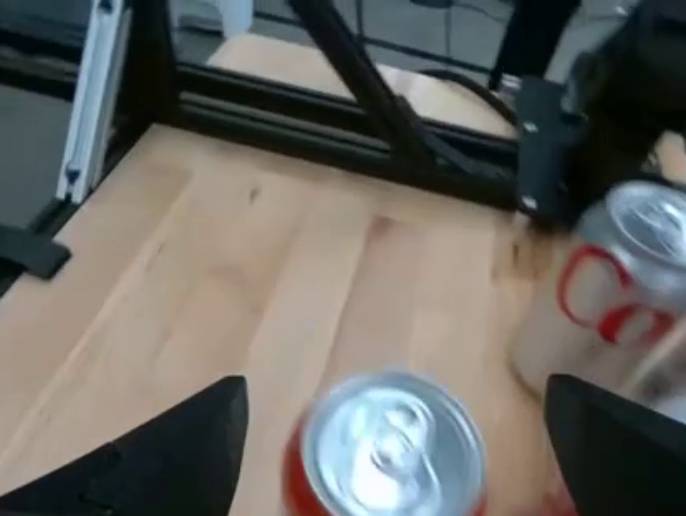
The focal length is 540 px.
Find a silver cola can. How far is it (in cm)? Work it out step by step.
Pixel: (642, 264)
Edges: (566, 250), (659, 338)
Size in the image = √((659 − 566)² + (338 − 250)²) = 128 px
Actual size ≈ 5.9 cm
Distance from the camera = focal length × actual size / size in the image = 540 × 5.9 / 128 = 24.9 cm
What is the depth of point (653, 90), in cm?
32.7
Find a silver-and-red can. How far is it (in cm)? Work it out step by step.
Pixel: (383, 462)
Edges: (284, 484), (484, 484)
Size in the image = 484 − 284 = 200 px
Actual size ≈ 5.7 cm
Distance from the camera = focal length × actual size / size in the image = 540 × 5.7 / 200 = 15.4 cm
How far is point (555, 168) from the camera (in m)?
0.43
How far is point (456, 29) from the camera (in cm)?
258.4
